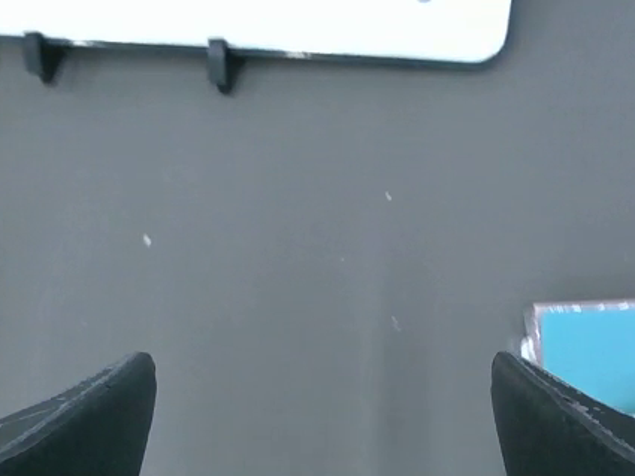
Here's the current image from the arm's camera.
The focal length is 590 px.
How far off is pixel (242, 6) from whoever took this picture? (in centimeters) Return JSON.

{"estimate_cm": 42}

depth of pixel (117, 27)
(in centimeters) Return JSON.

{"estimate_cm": 44}

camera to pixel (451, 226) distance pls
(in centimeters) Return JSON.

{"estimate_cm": 37}

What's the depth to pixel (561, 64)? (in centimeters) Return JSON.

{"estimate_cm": 40}

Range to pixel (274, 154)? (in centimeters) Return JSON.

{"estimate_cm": 41}

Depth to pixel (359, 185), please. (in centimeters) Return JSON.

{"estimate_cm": 39}

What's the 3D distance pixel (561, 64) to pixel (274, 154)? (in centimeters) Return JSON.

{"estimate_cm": 20}

